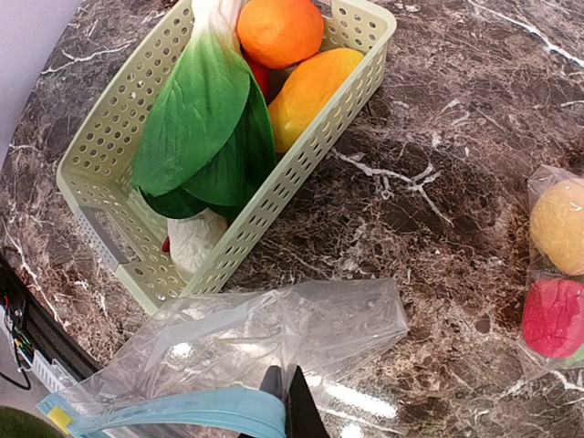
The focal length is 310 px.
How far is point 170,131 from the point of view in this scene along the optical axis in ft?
0.626

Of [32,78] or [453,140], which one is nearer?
[453,140]

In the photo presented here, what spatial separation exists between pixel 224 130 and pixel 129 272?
0.134 metres

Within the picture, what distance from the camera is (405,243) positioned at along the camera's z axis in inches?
9.89

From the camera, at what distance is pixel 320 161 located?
11.00 inches

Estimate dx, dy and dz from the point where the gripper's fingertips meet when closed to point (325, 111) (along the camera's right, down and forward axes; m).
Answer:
(0.027, -0.123, 0.103)

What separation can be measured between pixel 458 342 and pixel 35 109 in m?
0.731

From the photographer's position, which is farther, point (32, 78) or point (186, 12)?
point (32, 78)

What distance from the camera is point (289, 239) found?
0.278 m

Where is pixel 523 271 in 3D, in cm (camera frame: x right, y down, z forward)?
(21.2, 4.6, 21.8)

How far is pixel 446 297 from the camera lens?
235mm

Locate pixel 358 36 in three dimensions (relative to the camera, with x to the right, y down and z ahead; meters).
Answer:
(0.065, -0.159, 0.236)

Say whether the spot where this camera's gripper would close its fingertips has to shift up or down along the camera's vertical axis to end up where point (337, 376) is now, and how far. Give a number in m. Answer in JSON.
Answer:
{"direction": "down", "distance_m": 0.087}

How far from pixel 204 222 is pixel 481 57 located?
0.317 metres

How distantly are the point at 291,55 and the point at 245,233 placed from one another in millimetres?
148

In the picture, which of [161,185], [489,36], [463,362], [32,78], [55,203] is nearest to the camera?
[161,185]

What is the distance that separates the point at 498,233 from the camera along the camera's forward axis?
229 millimetres

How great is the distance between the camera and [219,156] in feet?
0.664

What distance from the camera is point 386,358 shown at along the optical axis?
24.2cm

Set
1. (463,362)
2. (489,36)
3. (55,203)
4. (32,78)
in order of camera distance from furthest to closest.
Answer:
(32,78)
(55,203)
(489,36)
(463,362)

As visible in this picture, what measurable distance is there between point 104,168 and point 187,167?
198 millimetres

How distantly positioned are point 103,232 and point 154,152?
0.106 metres

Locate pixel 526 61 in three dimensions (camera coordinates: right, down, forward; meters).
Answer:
(0.258, -0.168, 0.233)

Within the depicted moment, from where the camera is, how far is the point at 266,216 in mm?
250

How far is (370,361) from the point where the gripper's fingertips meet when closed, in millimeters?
184

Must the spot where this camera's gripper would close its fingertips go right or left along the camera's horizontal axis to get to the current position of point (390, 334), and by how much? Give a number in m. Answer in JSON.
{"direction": "right", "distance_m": 0.089}

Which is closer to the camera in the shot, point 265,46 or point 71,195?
point 265,46
